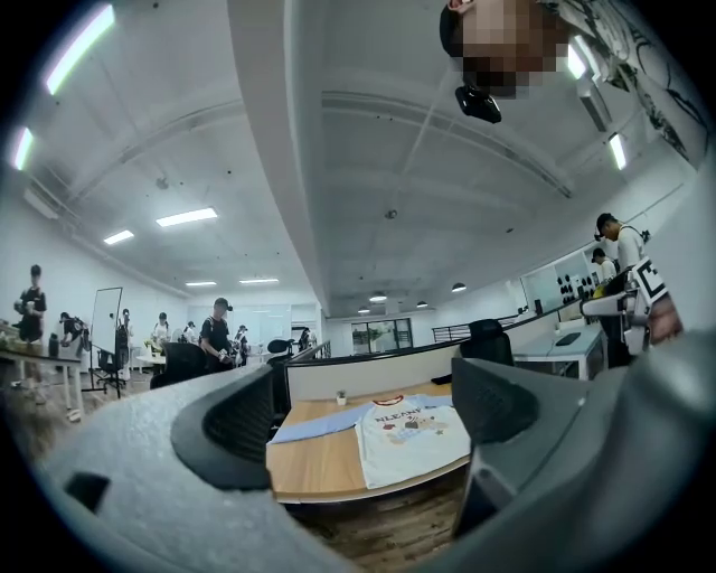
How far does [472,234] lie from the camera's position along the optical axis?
13.997ft

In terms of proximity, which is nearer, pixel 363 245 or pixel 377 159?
pixel 377 159

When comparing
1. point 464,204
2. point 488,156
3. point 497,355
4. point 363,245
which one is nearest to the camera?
point 497,355

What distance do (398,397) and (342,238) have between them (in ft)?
12.377

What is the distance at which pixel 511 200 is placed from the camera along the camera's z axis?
9.751 feet

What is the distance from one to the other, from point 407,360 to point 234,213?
3962mm

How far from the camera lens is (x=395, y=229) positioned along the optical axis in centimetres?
397.5

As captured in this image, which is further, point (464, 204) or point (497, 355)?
point (464, 204)

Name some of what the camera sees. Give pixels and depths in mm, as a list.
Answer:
- shirt (411, 438): 488 mm

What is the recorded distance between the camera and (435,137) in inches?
72.96

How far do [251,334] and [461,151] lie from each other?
271.66 inches

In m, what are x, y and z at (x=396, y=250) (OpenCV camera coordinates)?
(0.955, -0.984, 4.883)

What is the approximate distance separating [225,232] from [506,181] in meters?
6.280

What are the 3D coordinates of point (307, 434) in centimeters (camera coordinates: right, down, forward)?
(-24.1, 63.9, 55.1)

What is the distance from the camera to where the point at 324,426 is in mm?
626

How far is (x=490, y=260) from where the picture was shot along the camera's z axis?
17.118 feet

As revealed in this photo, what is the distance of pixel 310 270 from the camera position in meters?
2.484

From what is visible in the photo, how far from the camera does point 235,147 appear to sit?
163.2 cm
